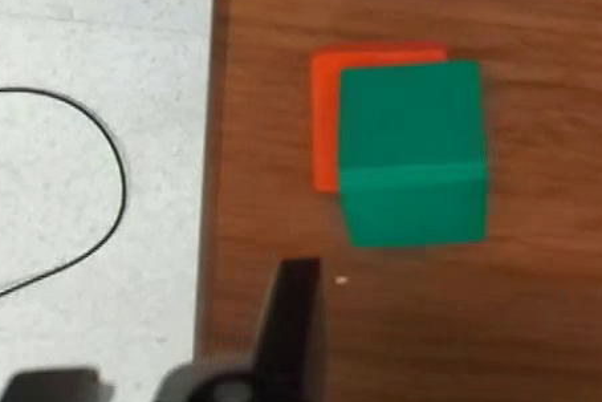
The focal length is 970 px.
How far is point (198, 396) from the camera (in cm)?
11.2
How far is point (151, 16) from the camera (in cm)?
100.7
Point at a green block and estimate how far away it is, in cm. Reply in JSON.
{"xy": [410, 114], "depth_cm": 19.9}
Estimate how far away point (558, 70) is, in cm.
23.1
